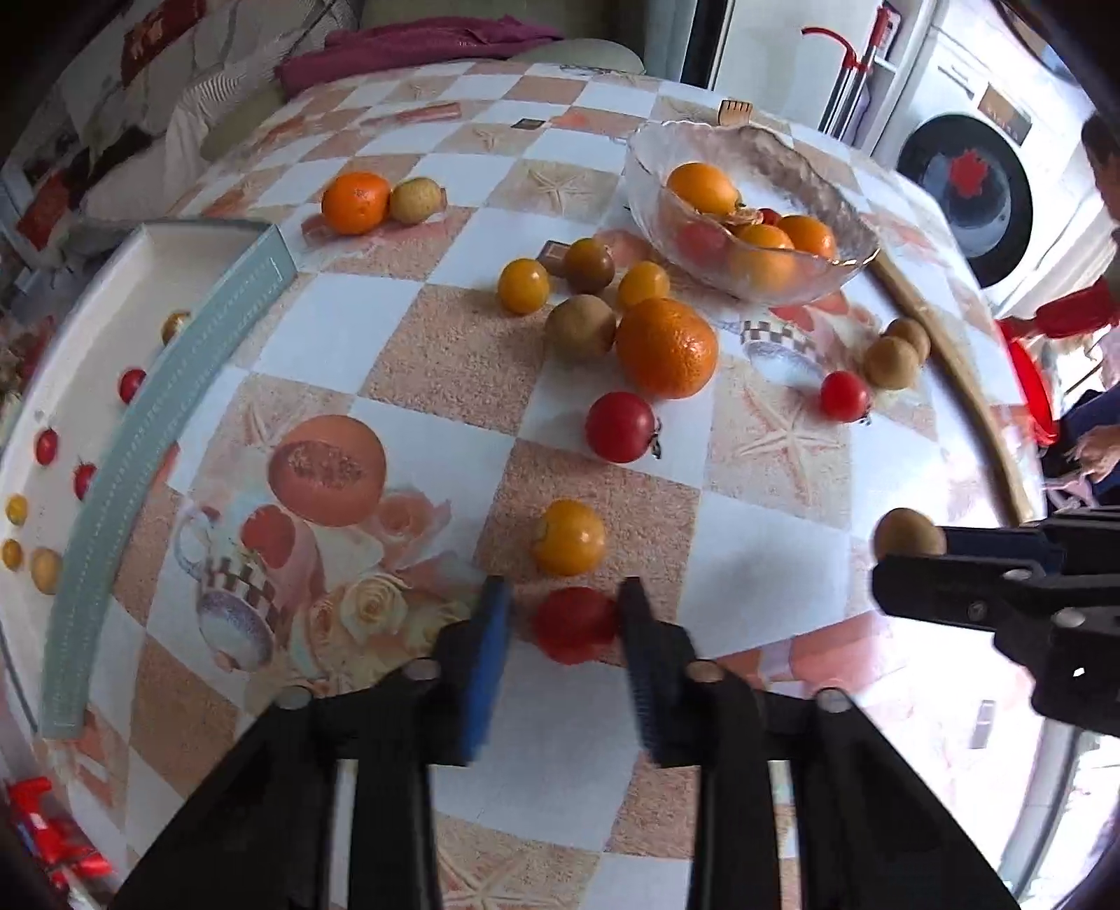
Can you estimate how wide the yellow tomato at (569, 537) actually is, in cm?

1.9cm

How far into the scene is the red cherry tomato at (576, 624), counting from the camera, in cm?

11.2cm

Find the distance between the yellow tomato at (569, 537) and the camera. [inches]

4.6in

